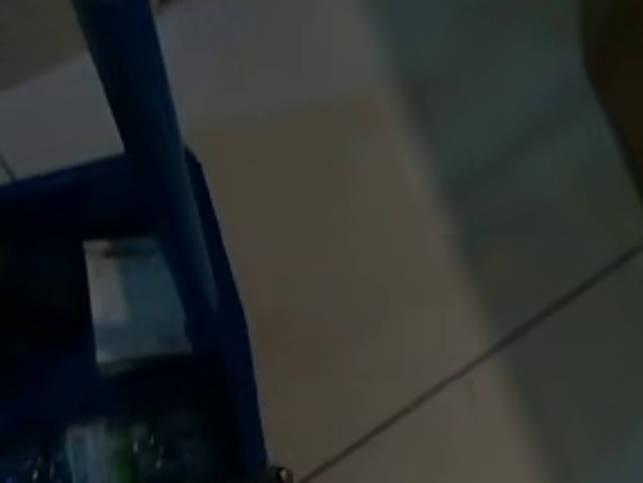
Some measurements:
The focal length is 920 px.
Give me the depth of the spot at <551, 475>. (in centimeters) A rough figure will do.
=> about 66 centimeters
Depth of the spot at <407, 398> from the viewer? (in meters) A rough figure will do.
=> about 0.67 meters
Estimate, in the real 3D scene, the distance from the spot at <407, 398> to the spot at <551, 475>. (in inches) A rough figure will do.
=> about 5 inches
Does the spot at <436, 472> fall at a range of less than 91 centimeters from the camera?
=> yes
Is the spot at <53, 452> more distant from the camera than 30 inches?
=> no
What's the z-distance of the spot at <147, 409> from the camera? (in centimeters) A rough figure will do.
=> about 63 centimeters
